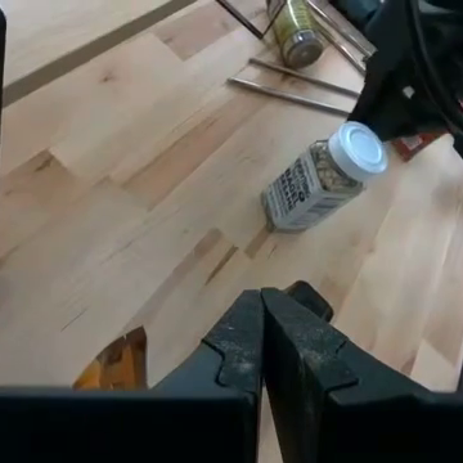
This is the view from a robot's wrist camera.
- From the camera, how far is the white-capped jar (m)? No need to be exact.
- It's roughly 0.29 m from the lens.
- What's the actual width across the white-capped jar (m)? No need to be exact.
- Probably around 0.05 m.
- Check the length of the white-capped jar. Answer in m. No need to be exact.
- Roughly 0.11 m.
